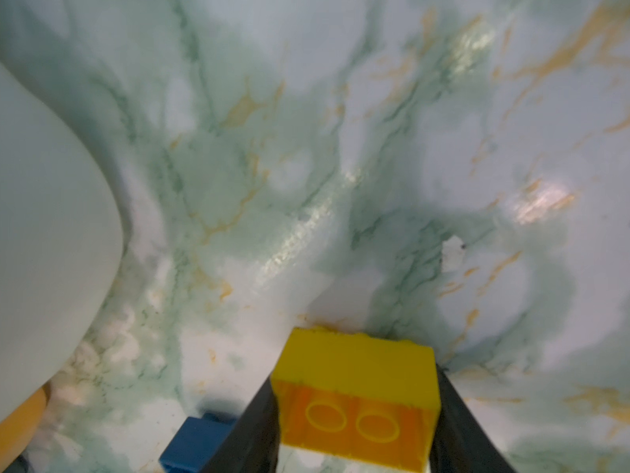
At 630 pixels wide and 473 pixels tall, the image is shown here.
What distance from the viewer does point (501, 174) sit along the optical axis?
60 mm

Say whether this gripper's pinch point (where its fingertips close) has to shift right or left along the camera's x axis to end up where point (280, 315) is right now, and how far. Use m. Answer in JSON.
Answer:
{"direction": "left", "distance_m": 0.024}

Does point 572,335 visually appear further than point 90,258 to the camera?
No

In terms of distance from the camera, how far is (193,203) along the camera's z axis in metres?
0.094

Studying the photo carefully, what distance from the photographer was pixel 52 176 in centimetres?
8.0

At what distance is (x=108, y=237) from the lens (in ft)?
0.318

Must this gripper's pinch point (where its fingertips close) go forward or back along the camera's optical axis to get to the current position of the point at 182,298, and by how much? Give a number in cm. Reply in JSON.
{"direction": "forward", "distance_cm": 2.1}

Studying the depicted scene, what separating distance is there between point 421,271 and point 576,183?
1.69 inches

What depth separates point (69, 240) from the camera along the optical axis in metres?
0.085

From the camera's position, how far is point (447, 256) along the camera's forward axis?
73 mm

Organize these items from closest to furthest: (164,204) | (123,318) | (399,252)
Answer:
1. (399,252)
2. (164,204)
3. (123,318)

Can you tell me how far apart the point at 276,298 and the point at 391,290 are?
4.2cm

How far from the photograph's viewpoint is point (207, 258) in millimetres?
102

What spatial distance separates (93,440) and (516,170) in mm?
290

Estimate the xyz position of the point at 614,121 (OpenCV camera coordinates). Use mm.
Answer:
(65, -24, 49)

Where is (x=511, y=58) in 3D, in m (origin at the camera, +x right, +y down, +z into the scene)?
(0.042, -0.036, 0.051)

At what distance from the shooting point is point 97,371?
16.3 centimetres

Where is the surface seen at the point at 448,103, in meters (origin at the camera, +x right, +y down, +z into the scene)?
(0.032, -0.029, 0.058)

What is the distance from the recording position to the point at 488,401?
0.090m

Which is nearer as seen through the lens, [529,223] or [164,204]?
[529,223]

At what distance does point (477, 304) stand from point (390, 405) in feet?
0.124

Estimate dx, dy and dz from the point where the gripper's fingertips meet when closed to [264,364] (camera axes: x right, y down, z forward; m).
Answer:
(-0.032, 0.003, 0.024)

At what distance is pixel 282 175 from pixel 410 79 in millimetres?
41

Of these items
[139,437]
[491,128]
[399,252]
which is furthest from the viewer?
[139,437]

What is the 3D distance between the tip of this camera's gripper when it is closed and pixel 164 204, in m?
0.085

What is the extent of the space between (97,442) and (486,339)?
0.852 feet

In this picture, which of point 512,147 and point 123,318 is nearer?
point 512,147
